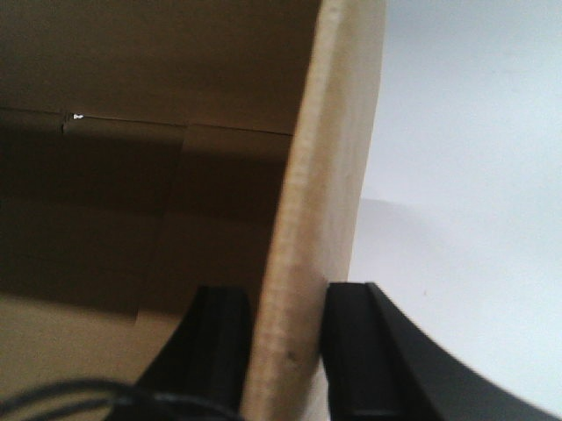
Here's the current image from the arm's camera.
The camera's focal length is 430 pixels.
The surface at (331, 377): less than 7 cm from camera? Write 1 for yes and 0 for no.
0

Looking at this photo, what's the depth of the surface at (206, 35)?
21.5 cm

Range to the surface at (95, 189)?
39.7 cm

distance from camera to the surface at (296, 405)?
9.3 cm

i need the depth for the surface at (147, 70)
30.3 cm

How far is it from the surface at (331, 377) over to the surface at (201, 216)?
28.7 cm

